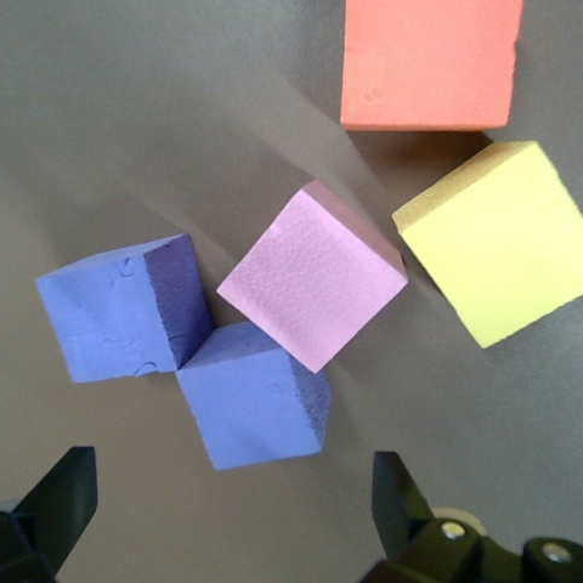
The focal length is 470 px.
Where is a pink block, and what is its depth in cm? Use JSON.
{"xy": [313, 275], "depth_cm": 20.2}
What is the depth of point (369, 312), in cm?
20.3
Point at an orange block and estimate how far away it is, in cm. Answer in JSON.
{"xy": [431, 61], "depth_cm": 17.2}
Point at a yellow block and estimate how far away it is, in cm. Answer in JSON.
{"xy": [504, 239], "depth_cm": 18.7}
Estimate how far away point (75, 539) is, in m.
0.136
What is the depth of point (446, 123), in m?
0.178
